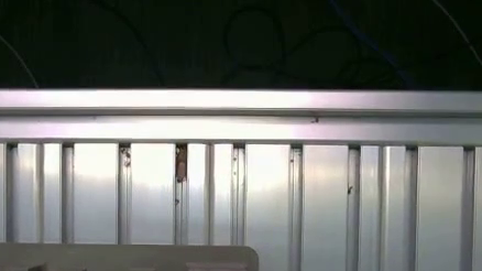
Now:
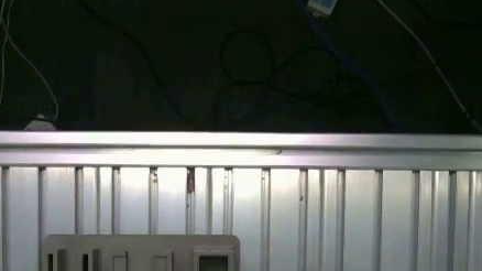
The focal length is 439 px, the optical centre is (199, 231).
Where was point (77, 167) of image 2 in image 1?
[10, 144]
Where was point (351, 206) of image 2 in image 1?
[427, 203]
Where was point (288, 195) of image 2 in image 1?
[330, 186]
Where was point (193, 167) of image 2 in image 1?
[184, 143]
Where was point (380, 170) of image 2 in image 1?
[471, 147]
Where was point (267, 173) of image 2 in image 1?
[299, 152]
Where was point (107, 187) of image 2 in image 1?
[54, 175]
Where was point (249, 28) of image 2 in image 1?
[257, 4]
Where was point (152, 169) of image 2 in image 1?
[122, 145]
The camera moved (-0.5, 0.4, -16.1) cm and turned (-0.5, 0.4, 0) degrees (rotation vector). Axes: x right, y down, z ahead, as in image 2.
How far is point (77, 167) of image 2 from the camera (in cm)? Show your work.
In image 1: (10, 144)
Lens distortion: small
Corrected for the turn = (10, 144) rotated by (0.5, -0.4, 0) degrees = (6, 140)
Parallax in x = 6 - 77 = -71 px
Pixels from centre = 6 - 199 = -193 px
Depth = (focal length · move right - pixels from centre · move ahead) / parallax = (439 · (-0.5) - (-193) · (-16.1)) / (-71) = (-219.5 - 3107.3) / (-71) = -3326.8 / (-71) = 46.9 cm
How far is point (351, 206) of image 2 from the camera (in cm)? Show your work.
In image 1: (427, 203)
Lens distortion: small
Corrected for the turn = (427, 203) rotated by (0.5, -0.4, 0) degrees = (423, 199)
Parallax in x = 423 - 351 = 72 px
Pixels from centre = 423 - 199 = 224 px
Depth = (focal length · move right - pixels from centre · move ahead) / parallax = (439 · (-0.5) - 224 · (-16.1)) / 72 = (-219.5 - (-3606.4)) / 72 = 3386.9 / 72 = 47.0 cm
